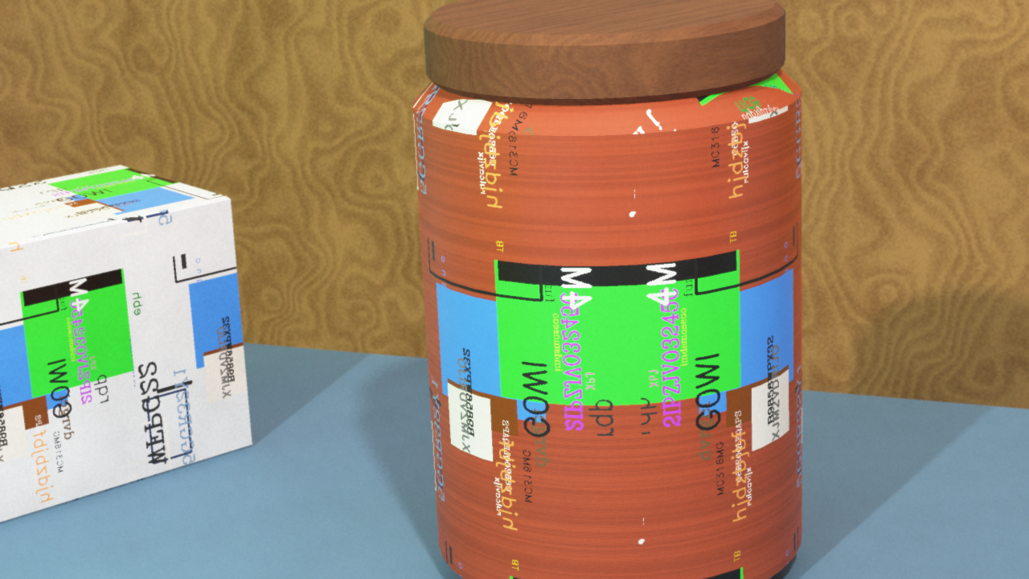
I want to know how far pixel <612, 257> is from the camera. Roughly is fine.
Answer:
40 cm.
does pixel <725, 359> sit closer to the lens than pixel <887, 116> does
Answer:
Yes.
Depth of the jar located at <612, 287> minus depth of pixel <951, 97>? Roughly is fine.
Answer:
-34 cm.
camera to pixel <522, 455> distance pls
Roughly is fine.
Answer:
42 cm.
